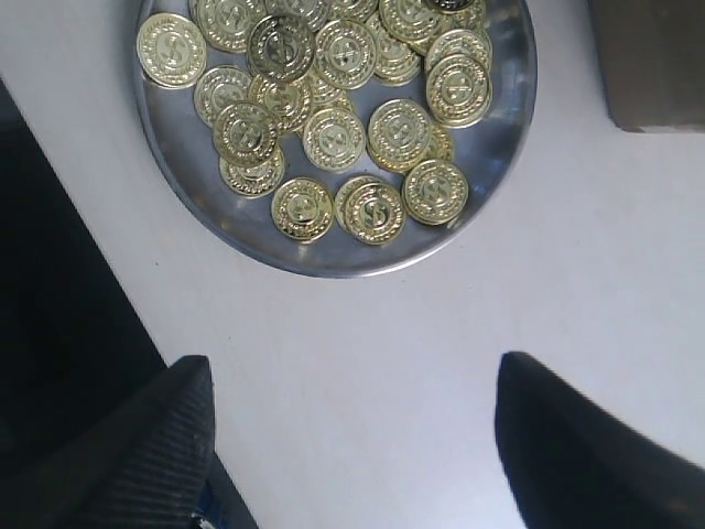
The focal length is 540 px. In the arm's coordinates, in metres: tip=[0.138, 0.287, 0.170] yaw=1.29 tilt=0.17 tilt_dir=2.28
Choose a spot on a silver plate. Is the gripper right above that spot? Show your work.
Silver plate: pixel (332, 263)
Where the gripper would land: (318, 233)
Offset right in the image ≈ 0.008 m
Offset up in the image ≈ -0.016 m
Image right, in the arm's axes = (cos(yaw), sin(yaw)) = (cos(1.29), sin(1.29)) = (0.277, 0.961)
Image up, in the arm's axes = (-sin(yaw), cos(yaw)) = (-0.961, 0.277)
Move = offset right · image right + offset up · image up = 0.008 · (0.277, 0.961) + (-0.016) · (-0.961, 0.277) = (0.018, 0.003) m
New position = tip + move = (0.138, 0.287) + (0.018, 0.003) = (0.156, 0.290) m
Length of the move = √(0.018² + 0.003²) = 0.018 m
Lined up (within 0.02 m)? 0.018 < 0.02, so yes
